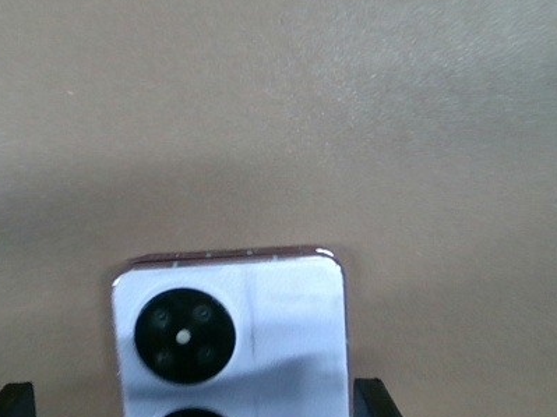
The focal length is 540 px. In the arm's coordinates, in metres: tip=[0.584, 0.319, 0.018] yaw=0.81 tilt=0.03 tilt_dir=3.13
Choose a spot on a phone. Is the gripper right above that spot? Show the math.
Phone: at (233, 381)
Where the gripper would land: (195, 388)
Error right in the image: about 0.011 m
Error up in the image: about 0.003 m
Image right, in the arm's axes = (cos(yaw), sin(yaw)) = (cos(0.81), sin(0.81)) = (0.689, 0.724)
Image up, in the arm's axes = (-sin(yaw), cos(yaw)) = (-0.724, 0.689)
Move = error right * image right + error up * image up = 0.011 * (0.689, 0.724) + 0.003 * (-0.724, 0.689) = (0.005, 0.010) m
Goal = tip + move = (0.584, 0.319) + (0.005, 0.010) = (0.589, 0.329) m
Length of the move = sqrt(0.005^2 + 0.010^2) = 0.011 m
Lined up (within 0.02 m)? 0.011 < 0.02, so yes
